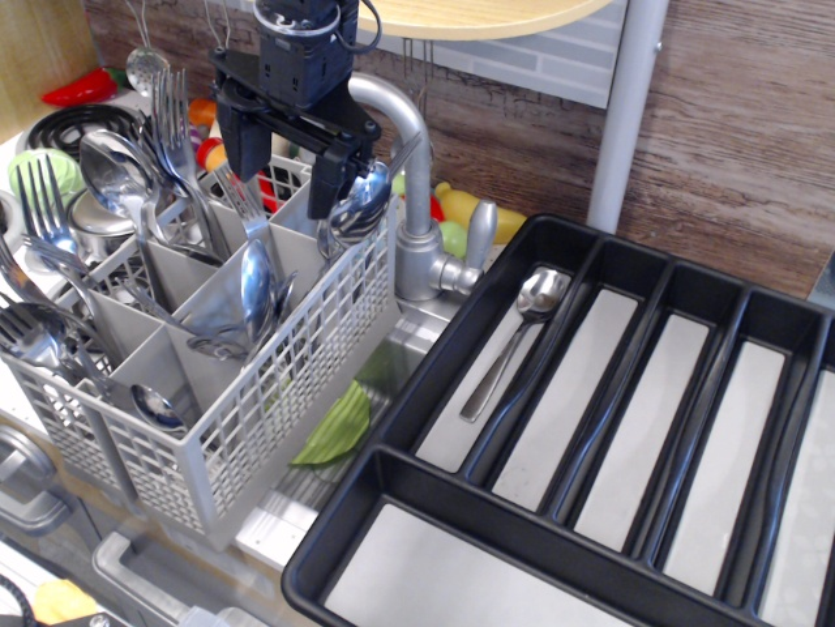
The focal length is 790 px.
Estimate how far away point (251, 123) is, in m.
0.435
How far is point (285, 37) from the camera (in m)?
0.360
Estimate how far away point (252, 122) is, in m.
0.436
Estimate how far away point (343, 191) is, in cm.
44.7
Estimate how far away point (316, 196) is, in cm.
42.7
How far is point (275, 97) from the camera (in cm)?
39.8
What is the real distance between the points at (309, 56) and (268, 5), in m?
0.029
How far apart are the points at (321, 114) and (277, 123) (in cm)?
3.4
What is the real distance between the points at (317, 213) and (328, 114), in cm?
6.0
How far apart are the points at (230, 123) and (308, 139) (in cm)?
4.5
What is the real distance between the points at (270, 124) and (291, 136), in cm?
1.3
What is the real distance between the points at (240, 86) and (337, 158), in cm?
6.8
